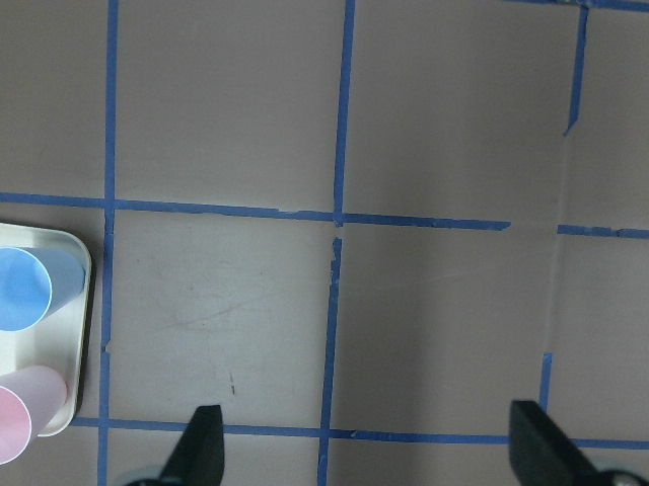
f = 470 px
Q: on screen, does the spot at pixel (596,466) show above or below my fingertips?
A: Below.
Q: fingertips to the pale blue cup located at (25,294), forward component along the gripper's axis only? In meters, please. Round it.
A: 0.31 m.
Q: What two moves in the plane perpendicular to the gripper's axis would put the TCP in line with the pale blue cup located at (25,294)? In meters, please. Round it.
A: Left: 0.32 m and down: 0.03 m.
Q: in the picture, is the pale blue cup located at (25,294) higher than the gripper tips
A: Yes.
